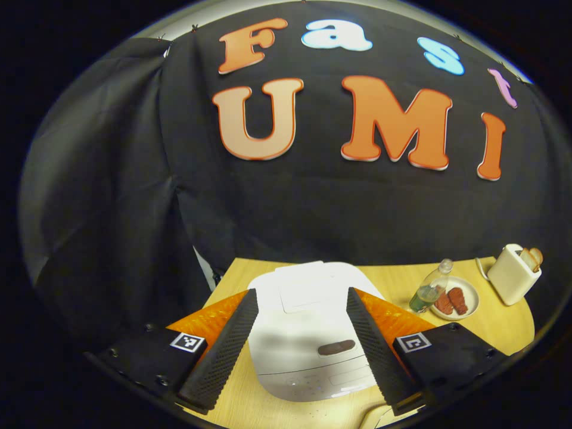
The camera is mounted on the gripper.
Looking through the camera, point x=444, y=297 is about 13.2 in away.
Looking through the camera, point x=408, y=190 is about 18.7 in away.
Looking through the camera, point x=222, y=124 is about 21.3 in away.
Looking through the camera, point x=341, y=118 is about 17.3 in away.
Looking through the camera, point x=190, y=95 is about 20.6 in away.
Looking through the camera, point x=348, y=131 is about 17.7 in away.
